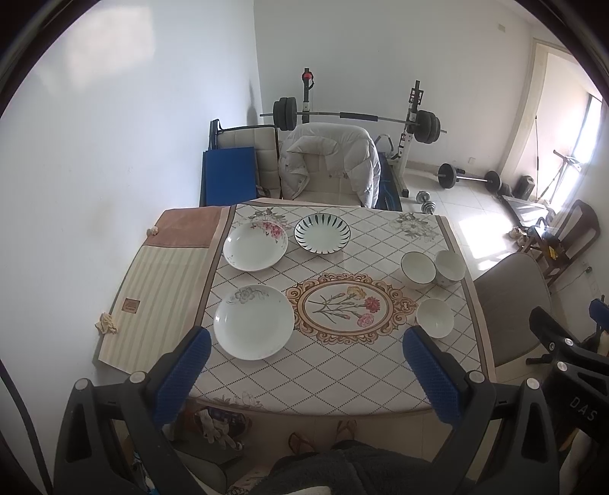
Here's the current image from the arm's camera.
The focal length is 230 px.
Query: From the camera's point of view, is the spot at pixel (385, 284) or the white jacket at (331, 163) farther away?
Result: white jacket at (331, 163)
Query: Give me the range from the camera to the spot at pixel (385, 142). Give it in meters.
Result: 2.130
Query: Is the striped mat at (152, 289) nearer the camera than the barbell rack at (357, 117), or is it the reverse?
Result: striped mat
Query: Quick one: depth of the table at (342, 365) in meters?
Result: 0.516
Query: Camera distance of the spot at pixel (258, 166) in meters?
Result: 1.345
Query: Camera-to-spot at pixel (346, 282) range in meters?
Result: 0.662
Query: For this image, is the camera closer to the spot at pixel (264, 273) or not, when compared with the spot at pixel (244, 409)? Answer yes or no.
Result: no
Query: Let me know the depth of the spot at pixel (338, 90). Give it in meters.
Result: 1.849
